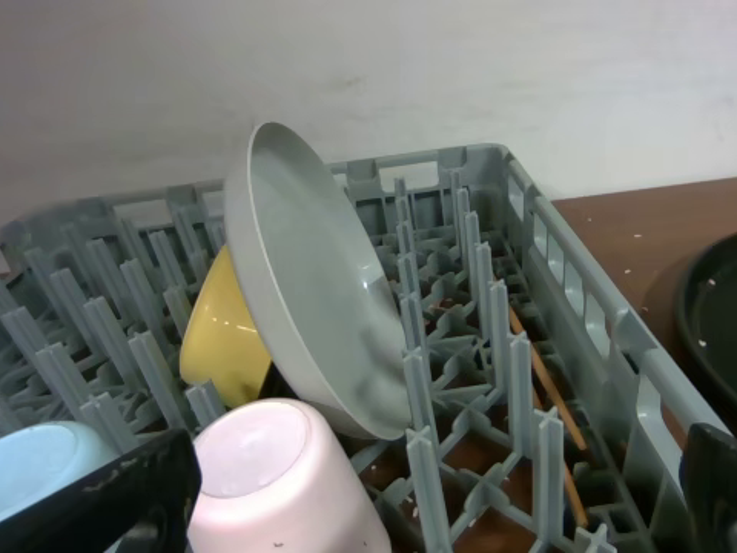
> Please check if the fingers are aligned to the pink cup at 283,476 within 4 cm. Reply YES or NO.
NO
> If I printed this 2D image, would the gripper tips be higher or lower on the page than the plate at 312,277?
In the 2D image, the gripper tips appear lower than the plate at 312,277.
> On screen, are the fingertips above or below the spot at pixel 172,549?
The fingertips appear above the spot at pixel 172,549 in the image.
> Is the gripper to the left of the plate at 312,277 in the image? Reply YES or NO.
NO
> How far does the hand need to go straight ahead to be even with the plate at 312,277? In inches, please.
About 8.3 in, forward only.
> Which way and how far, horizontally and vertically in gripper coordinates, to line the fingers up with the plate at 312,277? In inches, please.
Go 3.2 in left and 2.6 in down.
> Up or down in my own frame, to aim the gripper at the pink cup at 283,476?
Shift down.
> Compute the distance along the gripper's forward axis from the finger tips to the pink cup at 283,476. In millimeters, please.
61 mm from the fingertips.
